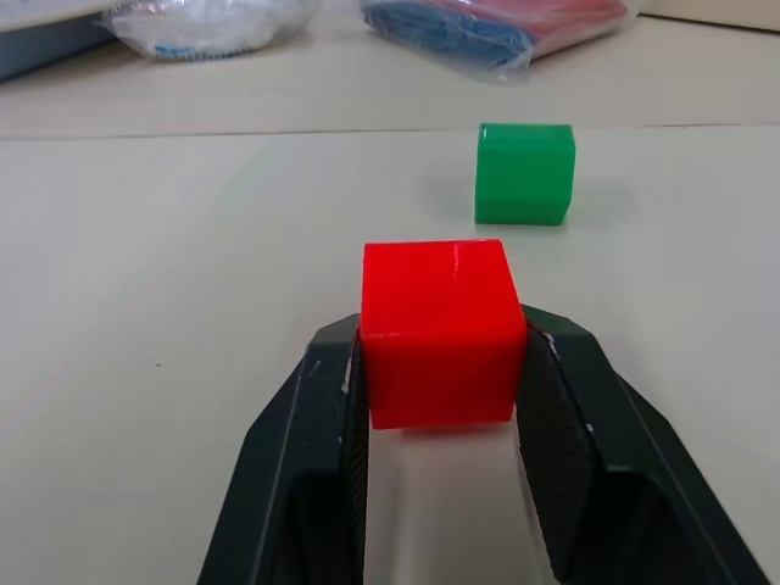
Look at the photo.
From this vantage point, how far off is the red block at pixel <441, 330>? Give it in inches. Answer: Looks like 3.2 in.
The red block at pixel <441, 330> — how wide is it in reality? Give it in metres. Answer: Probably around 0.027 m.
